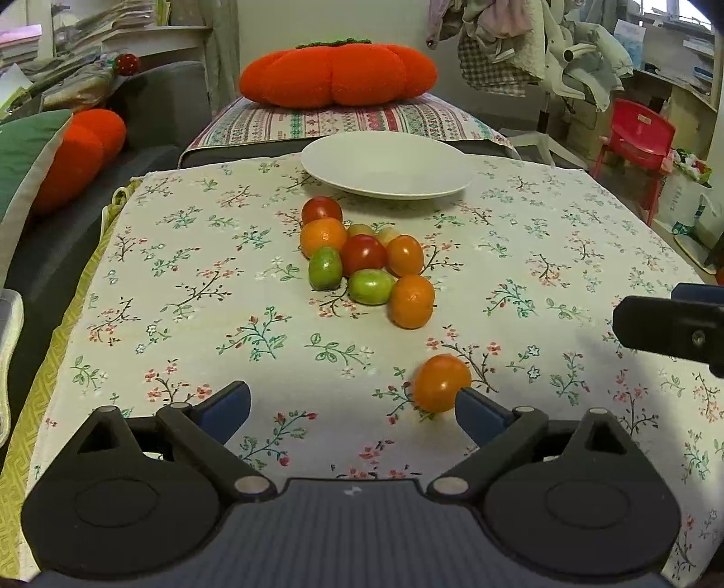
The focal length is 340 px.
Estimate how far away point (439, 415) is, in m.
0.19
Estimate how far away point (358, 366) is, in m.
0.22
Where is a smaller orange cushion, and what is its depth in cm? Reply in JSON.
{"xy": [86, 149], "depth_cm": 31.5}
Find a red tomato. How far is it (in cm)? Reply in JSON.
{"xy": [363, 252], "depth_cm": 26.8}
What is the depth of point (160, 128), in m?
0.51
